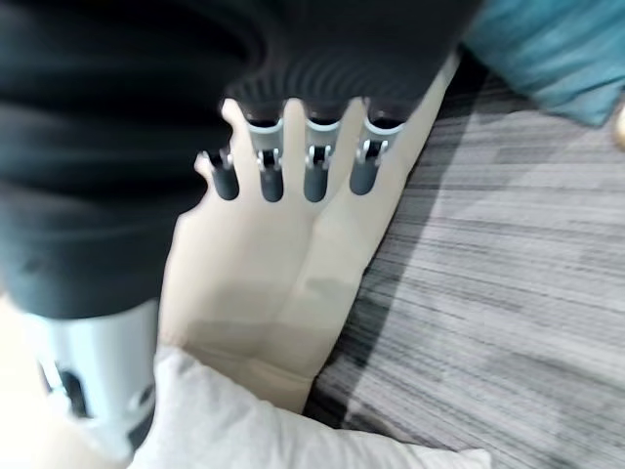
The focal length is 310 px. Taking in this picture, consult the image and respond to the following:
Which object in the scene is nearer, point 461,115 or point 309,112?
point 309,112

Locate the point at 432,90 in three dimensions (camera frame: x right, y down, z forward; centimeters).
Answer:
(24.1, -28.6, 55.6)

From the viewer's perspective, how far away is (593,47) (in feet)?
1.34

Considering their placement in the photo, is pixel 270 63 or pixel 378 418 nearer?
pixel 270 63

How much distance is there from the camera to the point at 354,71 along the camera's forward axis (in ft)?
0.23

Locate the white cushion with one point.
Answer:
(254, 441)

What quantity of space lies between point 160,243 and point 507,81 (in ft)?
2.13

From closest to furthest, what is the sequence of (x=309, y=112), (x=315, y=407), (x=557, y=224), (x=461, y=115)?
(x=309, y=112) < (x=557, y=224) < (x=315, y=407) < (x=461, y=115)

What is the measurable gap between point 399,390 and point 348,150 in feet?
1.20

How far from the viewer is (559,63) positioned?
436 mm

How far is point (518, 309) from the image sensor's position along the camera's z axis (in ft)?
1.39

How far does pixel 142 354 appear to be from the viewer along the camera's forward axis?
7.3cm

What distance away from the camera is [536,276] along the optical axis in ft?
1.40

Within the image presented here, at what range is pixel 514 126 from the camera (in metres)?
0.54

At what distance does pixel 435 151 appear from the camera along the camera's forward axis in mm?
624

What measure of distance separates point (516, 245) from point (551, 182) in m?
0.11

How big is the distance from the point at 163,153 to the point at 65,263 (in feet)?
0.09

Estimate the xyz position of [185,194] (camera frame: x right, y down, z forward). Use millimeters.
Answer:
(-23, -11, 62)

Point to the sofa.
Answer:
(254, 283)
